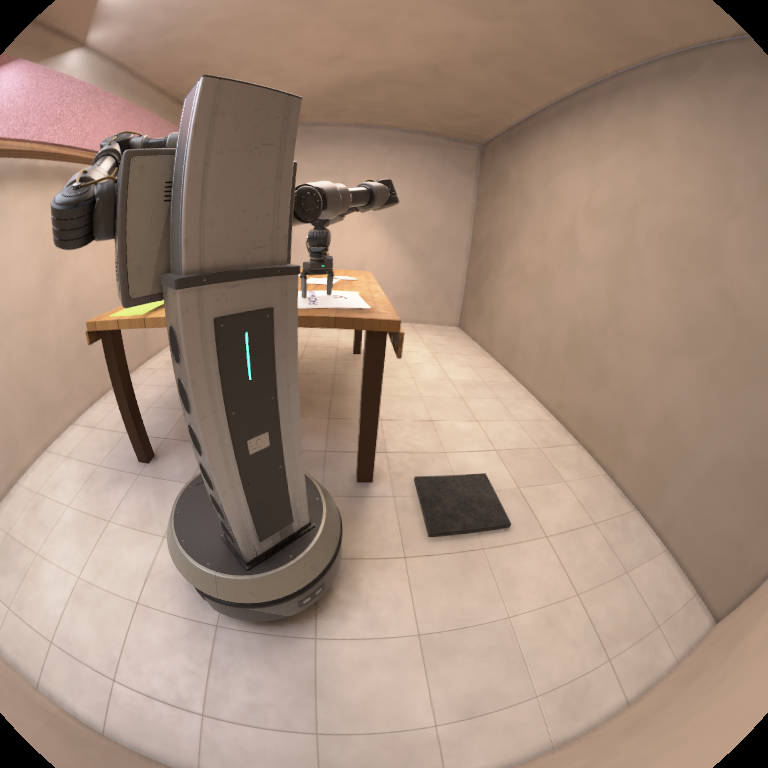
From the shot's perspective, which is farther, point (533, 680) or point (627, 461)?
point (627, 461)

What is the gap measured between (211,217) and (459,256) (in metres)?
3.683

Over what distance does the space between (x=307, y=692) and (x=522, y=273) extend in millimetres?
2938

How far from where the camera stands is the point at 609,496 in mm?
1208

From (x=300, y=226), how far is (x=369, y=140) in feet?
4.443

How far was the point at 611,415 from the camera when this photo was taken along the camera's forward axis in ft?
4.562

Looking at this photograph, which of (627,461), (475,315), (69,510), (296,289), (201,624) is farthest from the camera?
(475,315)

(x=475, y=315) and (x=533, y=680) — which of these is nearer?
(x=533, y=680)

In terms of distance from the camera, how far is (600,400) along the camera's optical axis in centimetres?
148.9

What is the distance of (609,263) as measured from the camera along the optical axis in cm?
135.6

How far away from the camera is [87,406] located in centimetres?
138.1

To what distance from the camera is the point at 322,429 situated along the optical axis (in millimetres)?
1601

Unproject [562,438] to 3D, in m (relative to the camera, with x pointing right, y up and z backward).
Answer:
(1.138, -0.348, -1.694)

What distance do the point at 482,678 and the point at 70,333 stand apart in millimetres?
2617

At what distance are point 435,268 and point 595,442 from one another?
9.240 feet

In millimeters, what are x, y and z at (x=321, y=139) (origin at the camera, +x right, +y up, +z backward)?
(-734, 2873, -2721)

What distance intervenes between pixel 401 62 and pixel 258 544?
287.9cm

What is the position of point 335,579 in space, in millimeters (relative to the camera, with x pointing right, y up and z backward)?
(-157, -631, -836)

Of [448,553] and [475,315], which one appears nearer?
[448,553]

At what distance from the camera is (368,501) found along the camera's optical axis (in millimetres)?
1175

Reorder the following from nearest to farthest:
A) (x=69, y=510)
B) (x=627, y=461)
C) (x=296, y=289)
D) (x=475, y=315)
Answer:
(x=296, y=289) < (x=69, y=510) < (x=627, y=461) < (x=475, y=315)

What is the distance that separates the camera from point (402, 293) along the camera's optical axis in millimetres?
3690

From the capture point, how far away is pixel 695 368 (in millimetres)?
838
